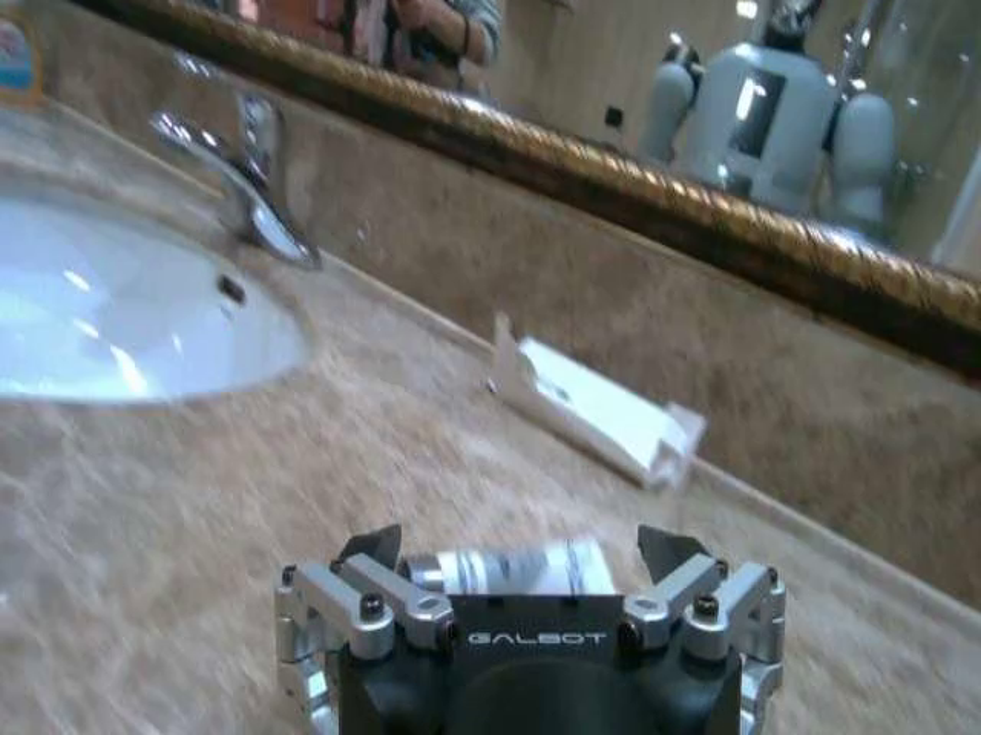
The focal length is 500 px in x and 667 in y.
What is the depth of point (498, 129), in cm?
50.2
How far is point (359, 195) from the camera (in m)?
0.599
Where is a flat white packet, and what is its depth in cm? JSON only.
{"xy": [600, 406], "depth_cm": 40.2}
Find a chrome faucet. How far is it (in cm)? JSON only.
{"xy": [246, 178], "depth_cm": 52.0}
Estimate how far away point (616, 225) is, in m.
0.481
